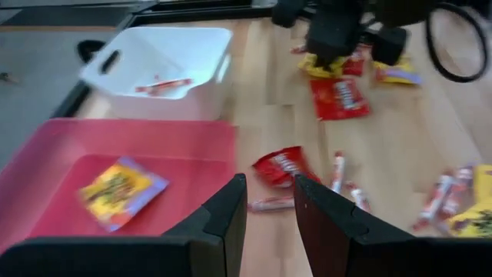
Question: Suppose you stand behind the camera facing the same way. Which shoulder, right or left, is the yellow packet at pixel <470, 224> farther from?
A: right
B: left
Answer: B

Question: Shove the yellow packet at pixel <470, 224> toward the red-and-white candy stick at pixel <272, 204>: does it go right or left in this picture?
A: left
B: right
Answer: A

